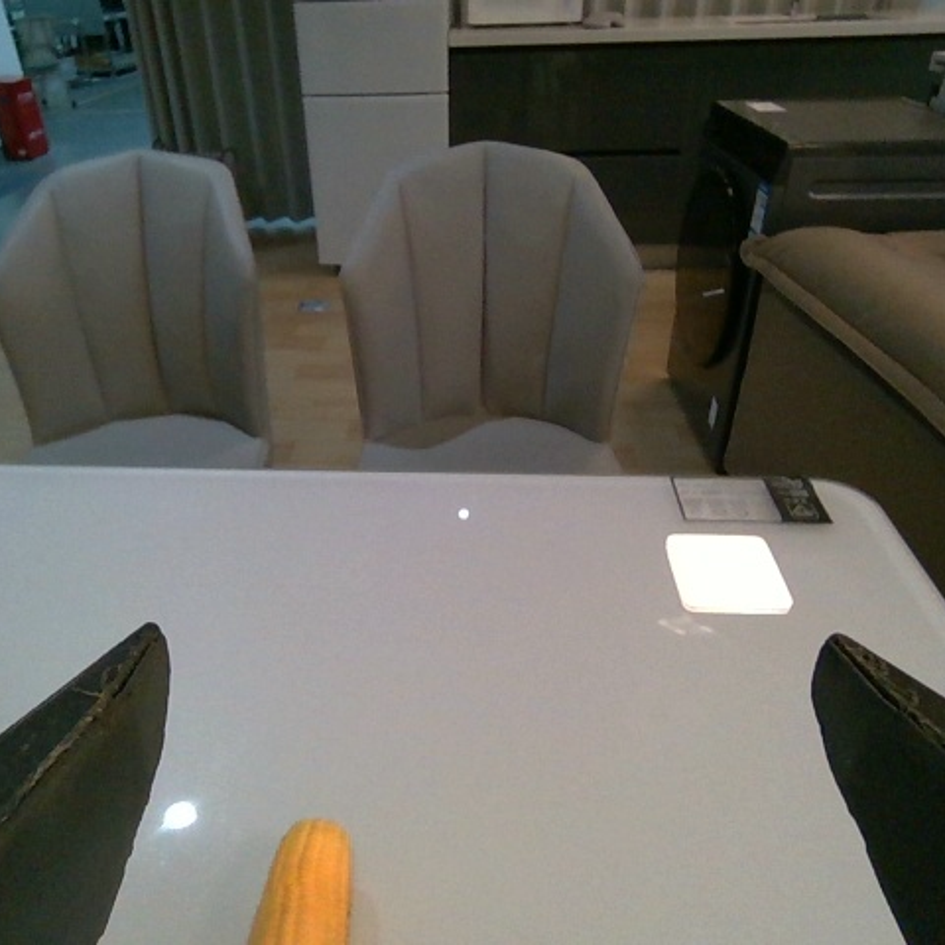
Operator: Before grasping the corn, does the gripper need to go left? True or false?
Robot: true
Operator: Approach-axis distance from fingertips to the corn, please.
Robot: approx. 5 inches
Operator: Tell me the up/down offset of the corn relative to the end effector's line of sight in the wrist image.
Robot: down by 11 inches
